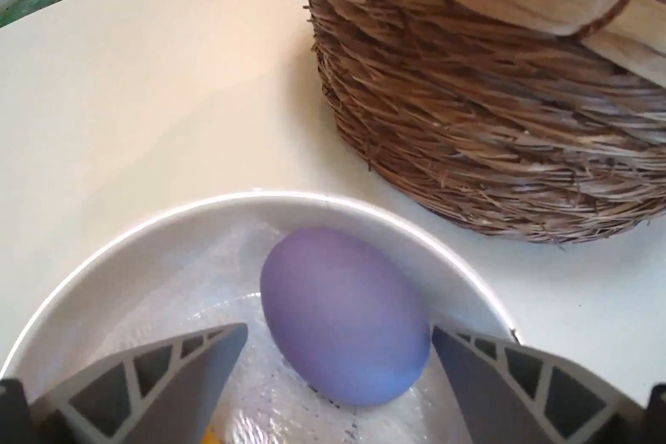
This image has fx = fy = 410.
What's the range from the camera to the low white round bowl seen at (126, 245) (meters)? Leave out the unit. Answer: 0.108
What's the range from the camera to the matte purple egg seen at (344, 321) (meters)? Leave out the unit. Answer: 0.108
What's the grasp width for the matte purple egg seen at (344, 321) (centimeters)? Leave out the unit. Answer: 5.4
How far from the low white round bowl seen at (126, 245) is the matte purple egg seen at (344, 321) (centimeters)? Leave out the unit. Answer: 6.3
